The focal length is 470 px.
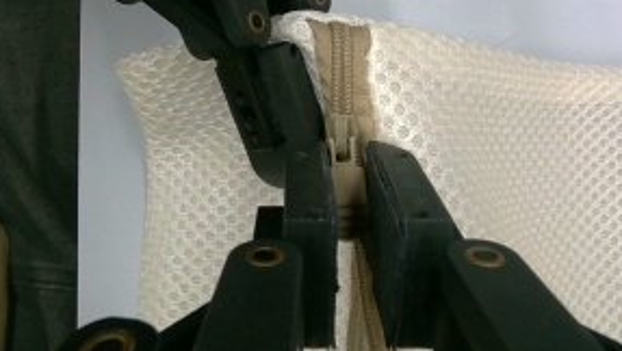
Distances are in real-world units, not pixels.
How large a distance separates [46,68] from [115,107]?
11.4 cm

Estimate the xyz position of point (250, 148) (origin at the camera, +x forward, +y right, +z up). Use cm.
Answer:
(12.5, -1.6, 0.7)

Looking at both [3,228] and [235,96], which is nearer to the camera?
[235,96]

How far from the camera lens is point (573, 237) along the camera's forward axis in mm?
170

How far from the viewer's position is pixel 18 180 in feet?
0.79

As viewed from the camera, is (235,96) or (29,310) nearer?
(235,96)

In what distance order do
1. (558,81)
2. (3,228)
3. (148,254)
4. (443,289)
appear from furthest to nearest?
(3,228) → (558,81) → (148,254) → (443,289)

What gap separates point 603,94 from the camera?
173 mm

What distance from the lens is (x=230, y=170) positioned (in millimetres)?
151

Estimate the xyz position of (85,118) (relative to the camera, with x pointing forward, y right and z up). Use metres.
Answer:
(0.164, -0.080, 0.020)

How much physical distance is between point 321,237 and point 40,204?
0.22 metres

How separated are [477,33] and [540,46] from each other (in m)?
0.03

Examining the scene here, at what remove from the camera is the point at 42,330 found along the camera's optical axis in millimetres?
238

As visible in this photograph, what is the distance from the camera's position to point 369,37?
10.2 centimetres

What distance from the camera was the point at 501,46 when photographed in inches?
7.31

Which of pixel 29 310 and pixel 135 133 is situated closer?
pixel 135 133

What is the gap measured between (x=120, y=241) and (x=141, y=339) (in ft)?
0.36

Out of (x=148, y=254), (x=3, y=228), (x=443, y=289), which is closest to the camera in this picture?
(x=443, y=289)

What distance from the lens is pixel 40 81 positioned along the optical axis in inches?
9.68

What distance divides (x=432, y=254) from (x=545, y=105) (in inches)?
4.86

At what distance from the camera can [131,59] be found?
0.14 meters

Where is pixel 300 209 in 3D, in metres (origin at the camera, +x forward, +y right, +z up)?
(0.076, -0.002, -0.005)

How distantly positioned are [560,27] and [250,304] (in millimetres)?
186
